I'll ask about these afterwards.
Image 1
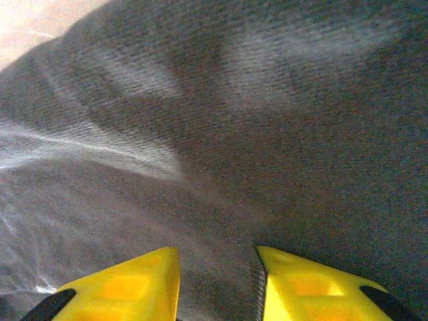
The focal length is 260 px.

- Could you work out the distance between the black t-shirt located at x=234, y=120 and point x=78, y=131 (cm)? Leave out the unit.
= 4.2
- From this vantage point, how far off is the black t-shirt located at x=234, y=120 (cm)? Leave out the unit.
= 6.0
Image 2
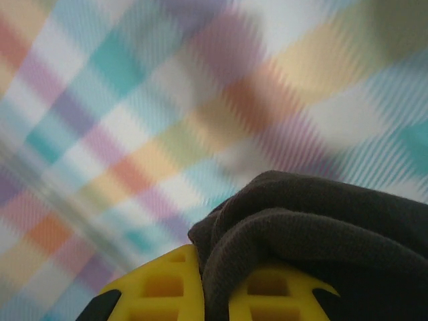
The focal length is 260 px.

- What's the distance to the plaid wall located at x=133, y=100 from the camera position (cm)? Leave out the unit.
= 47.2
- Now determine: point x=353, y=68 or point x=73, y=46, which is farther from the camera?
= point x=73, y=46
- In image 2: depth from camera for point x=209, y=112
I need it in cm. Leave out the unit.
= 43.5
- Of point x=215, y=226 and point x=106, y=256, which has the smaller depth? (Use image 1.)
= point x=215, y=226
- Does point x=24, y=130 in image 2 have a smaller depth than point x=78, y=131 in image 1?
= Nope
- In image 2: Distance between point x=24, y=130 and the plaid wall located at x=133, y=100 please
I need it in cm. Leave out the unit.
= 34.4
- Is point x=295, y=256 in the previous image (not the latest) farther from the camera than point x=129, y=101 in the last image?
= Nope
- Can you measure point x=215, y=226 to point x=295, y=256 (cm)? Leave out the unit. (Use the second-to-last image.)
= 2.8
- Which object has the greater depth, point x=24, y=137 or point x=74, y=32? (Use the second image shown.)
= point x=24, y=137
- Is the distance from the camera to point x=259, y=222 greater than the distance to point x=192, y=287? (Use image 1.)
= Nope
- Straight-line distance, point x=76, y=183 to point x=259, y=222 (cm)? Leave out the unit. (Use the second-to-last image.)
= 7.6
